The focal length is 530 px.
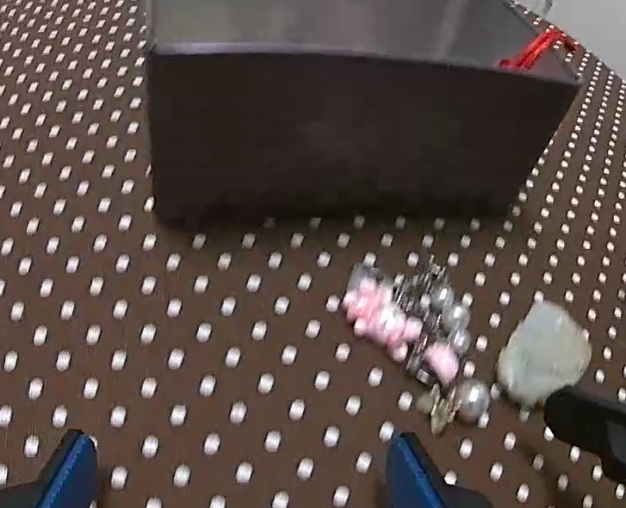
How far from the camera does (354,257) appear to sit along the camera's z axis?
18.3cm

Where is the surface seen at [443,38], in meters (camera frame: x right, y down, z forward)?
(0.066, -0.106, 0.241)

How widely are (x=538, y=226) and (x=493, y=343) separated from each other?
0.072 m

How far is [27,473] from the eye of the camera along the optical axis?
11.6 centimetres

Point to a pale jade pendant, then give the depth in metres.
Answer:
(541, 351), 0.162 metres

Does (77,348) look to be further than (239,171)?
No

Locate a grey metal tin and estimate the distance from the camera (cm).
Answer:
(352, 129), 15.9 cm

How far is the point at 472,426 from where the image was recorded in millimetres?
152

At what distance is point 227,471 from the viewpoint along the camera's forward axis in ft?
0.423

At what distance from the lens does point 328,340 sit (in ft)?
0.526

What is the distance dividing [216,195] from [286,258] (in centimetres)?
3.1

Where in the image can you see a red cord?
(533, 52)

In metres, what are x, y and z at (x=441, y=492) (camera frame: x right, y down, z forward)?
(0.026, 0.044, 0.092)

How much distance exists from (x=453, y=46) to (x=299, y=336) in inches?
6.62

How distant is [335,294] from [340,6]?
134 millimetres

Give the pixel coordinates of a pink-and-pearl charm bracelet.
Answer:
(412,325)

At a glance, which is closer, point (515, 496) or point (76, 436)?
point (76, 436)

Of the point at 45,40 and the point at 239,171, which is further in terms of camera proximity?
the point at 45,40

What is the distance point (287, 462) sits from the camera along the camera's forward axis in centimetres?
13.4

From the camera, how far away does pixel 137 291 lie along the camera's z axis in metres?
0.157

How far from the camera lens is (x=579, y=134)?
0.276 metres
